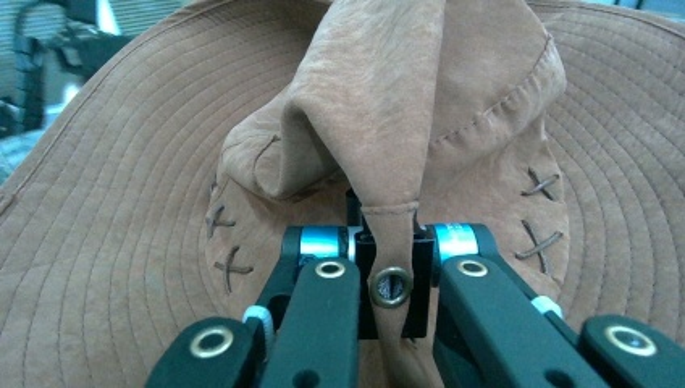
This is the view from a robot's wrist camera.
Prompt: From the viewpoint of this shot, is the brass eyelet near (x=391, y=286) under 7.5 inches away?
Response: Yes.

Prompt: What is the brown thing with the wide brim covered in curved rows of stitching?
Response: A floppy hat.

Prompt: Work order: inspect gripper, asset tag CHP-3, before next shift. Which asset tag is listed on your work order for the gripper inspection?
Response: CHP-3

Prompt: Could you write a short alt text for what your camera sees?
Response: A dark green robotic gripper holds a brown, suede-like hat with a wide stitched brim.

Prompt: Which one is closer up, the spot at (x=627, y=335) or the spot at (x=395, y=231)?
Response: The spot at (x=627, y=335).

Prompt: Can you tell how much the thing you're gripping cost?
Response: No, I can't tell its price.

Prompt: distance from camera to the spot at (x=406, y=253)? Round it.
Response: ~3 inches.

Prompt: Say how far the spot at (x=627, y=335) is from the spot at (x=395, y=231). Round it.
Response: ~2 inches.

